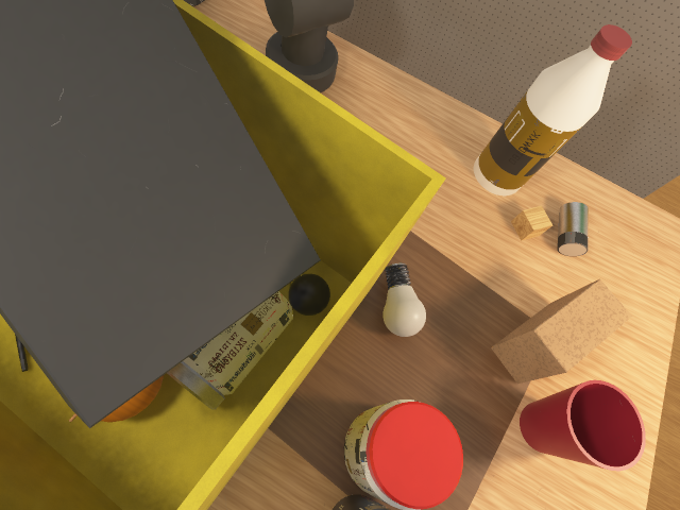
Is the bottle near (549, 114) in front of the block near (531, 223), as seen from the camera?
yes
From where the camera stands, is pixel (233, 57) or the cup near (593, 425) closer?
pixel (233, 57)
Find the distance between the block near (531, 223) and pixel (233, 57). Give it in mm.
384
